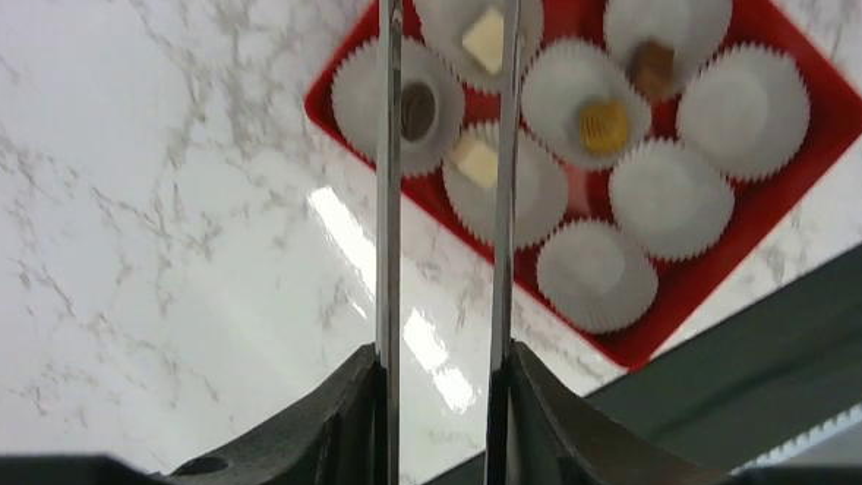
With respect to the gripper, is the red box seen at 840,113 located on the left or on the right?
right
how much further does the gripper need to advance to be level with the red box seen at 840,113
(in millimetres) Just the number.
197
